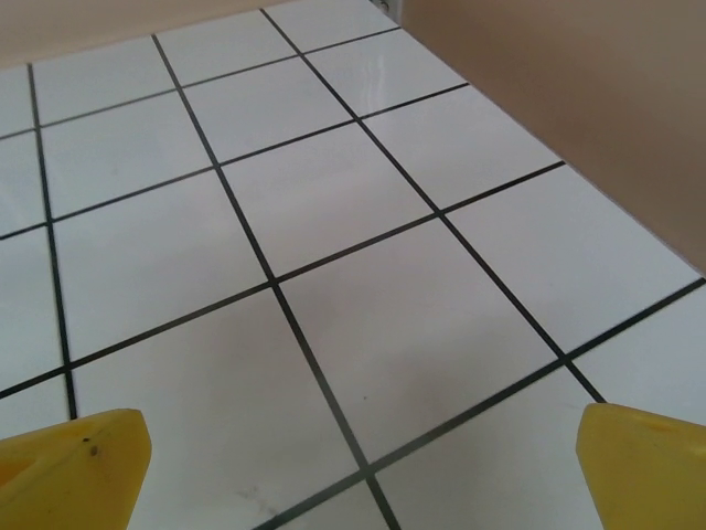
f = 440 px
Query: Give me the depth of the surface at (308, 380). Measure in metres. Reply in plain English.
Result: The camera is separated from the surface at (308, 380) by 0.189 metres.
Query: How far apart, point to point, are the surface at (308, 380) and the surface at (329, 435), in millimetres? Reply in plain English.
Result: The distance of the surface at (308, 380) from the surface at (329, 435) is about 25 millimetres.
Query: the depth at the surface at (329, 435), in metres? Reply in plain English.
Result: The surface at (329, 435) appears at a camera distance of 0.175 metres.
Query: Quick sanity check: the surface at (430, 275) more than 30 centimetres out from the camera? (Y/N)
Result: N.
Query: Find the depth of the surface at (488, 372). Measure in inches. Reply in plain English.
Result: Measured from the camera, the surface at (488, 372) is 7.5 inches away.
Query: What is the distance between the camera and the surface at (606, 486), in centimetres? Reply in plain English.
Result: The surface at (606, 486) is at a depth of 8.4 centimetres.
